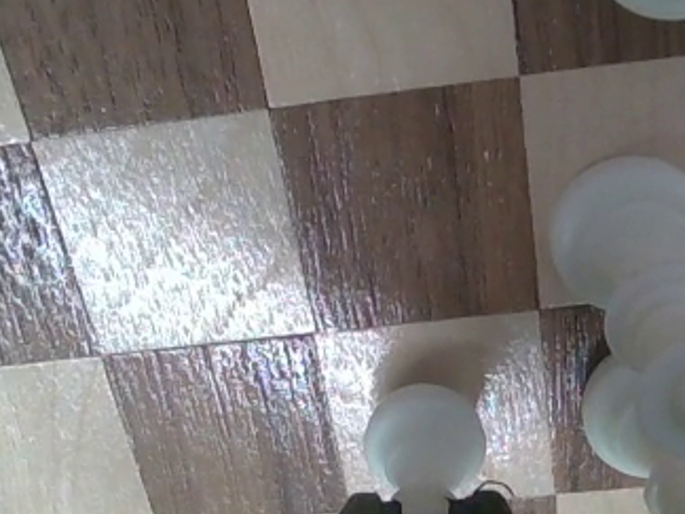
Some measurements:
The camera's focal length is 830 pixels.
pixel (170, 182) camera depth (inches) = 4.1
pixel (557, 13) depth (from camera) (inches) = 3.5
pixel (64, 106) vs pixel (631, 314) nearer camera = pixel (631, 314)
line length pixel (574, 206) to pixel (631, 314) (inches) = 0.9
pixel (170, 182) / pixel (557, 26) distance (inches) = 2.0
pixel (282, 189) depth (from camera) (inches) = 4.1
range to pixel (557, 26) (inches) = 3.6
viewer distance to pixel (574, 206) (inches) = 3.7
